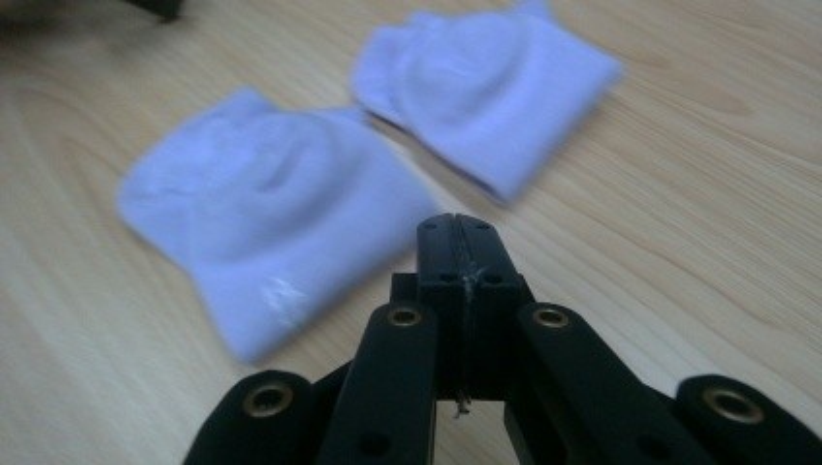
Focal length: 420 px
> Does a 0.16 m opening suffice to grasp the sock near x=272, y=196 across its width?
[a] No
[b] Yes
[b] Yes
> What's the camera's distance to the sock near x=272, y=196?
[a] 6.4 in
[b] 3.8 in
[a] 6.4 in
